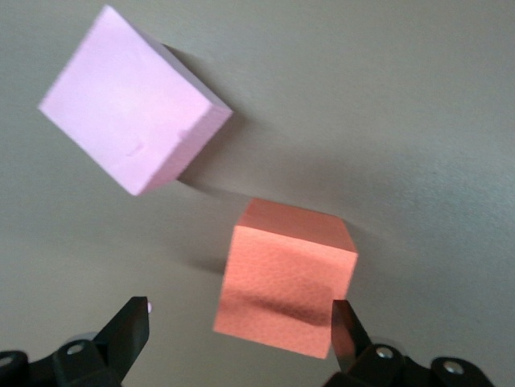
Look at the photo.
Sweeping the orange block at (x=286, y=278) farther from the pink block at (x=129, y=109): fingers go on which side of the orange block at (x=286, y=278), left or right, in the camera view?
1: right 2: left
=> 2
To nest the pink block at (x=129, y=109) onto the orange block at (x=286, y=278), which horizontal direction must the pink block at (x=129, y=109) move as the camera sees it: left or right?
1: left 2: right
=> 2
Discarding the one that sits lower in the picture, which of the orange block at (x=286, y=278) or the pink block at (x=129, y=109) is kept?
1: the orange block 2: the pink block
=> 2
